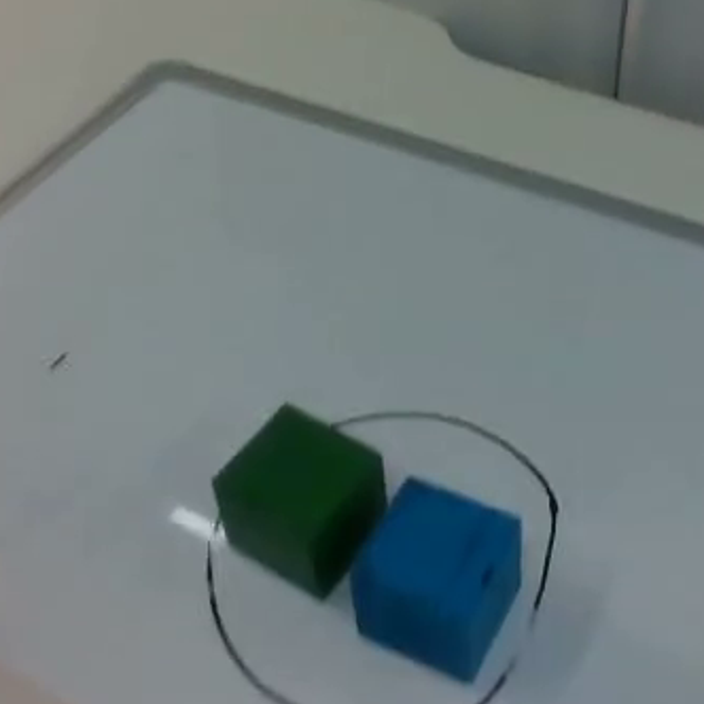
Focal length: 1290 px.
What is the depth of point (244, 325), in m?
0.64
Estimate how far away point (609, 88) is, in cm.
81.3
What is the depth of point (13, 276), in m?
0.68
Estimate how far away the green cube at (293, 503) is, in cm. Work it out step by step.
Physical size ≈ 6.2 cm
Edges: (258, 560), (338, 432)
Apparent size = √((338 − 258)² + (560 − 432)²) = 151 px
Distance = focal length × physical size ÷ apparent size = 1290 × 6.2 ÷ 151 = 53.0 cm
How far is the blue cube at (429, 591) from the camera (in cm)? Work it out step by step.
Physical size ≈ 6.5 cm
Edges: (402, 652), (471, 499)
Apparent size = √((471 − 402)² + (652 − 499)²) = 168 px
Distance = focal length × physical size ÷ apparent size = 1290 × 6.5 ÷ 168 = 49.9 cm
